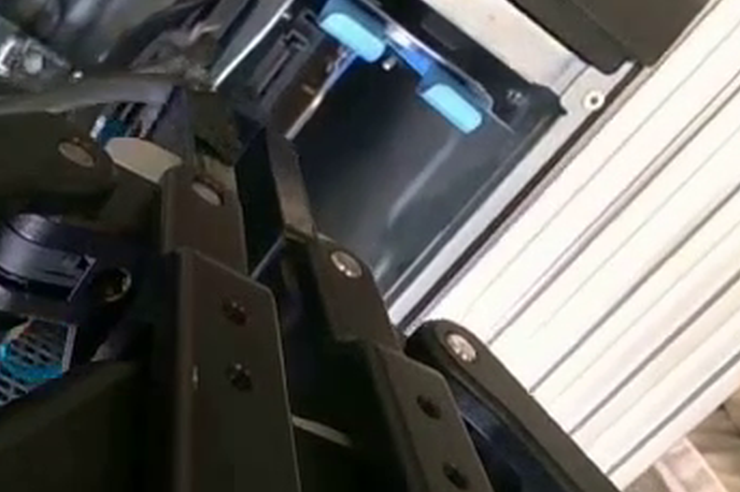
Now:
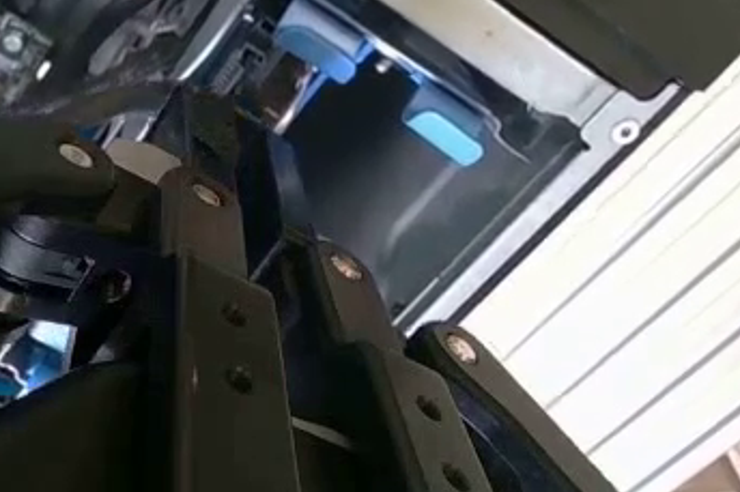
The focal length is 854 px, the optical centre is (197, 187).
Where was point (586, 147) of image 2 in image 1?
[563, 112]
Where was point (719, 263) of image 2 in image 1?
[648, 276]
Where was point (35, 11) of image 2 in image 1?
[53, 38]
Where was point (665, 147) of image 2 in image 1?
[600, 170]
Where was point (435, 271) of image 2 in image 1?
[439, 229]
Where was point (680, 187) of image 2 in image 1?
[613, 207]
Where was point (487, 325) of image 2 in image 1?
hidden
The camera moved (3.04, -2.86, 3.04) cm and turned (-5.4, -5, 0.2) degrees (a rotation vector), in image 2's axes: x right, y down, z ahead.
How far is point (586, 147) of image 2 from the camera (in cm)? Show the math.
In image 1: (563, 112)
Lens distortion: small
Corrected for the turn = (563, 112) rotated by (5.4, 5, -0.2) degrees = (660, 23)
Disparity in y = 23 - 147 = -124 px
Pixels from centre = 23 - 187 = -164 px
Depth = (focal length · move down - pixels from centre · move ahead) / disparity = (854 · (-2.86) - (-164) · 3.04) / (-124) = (-2442.44 - (-498.56)) / (-124) = -1943.88 / (-124) = 15.7 cm
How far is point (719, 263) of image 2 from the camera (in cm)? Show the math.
In image 1: (648, 276)
Lens distortion: small
Corrected for the turn = (648, 276) rotated by (5.4, 5, -0.2) degrees = (746, 196)
Disparity in y = 196 - 263 = -67 px
Pixels from centre = 196 - 187 = 9 px
Depth = (focal length · move down - pixels from centre · move ahead) / disparity = (854 · (-2.86) - 9 · 3.04) / (-67) = (-2442.44 - 27.36) / (-67) = -2469.8 / (-67) = 36.9 cm
